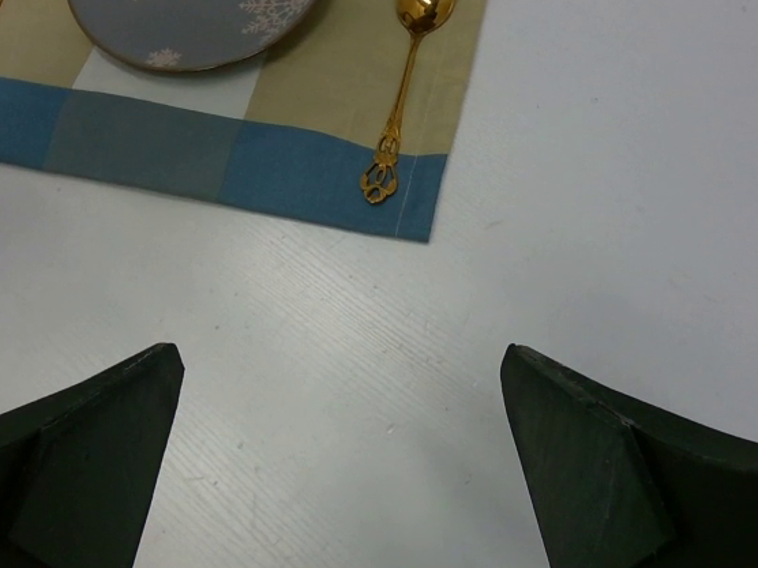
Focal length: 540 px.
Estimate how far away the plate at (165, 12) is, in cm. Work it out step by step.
Actual span ≈ 18.0 cm
Edges: (72, 13), (306, 13)
Span in pixels = 306 - 72 = 234 px
Depth = focal length · actual span / span in pixels = 540 · 18.0 / 234 = 41.5 cm
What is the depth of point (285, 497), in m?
0.321
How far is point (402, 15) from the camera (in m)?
0.389
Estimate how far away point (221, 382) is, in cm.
34.2
